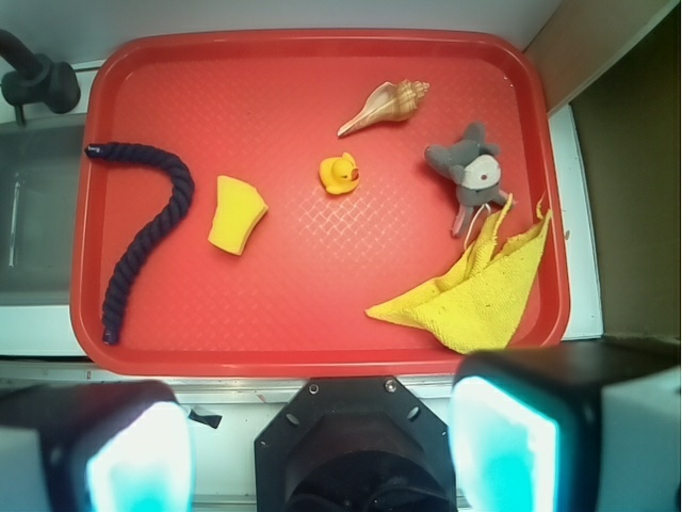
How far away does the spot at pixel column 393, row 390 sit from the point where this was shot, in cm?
26.2cm.
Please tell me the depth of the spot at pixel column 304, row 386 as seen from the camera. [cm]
Its depth is about 26.6cm.
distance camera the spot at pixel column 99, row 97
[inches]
Around 11.4in.
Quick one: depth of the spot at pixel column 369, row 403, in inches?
10.2in.
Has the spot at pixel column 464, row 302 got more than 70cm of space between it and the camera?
No
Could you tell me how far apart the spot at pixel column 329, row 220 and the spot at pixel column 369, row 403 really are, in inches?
approx 5.8in
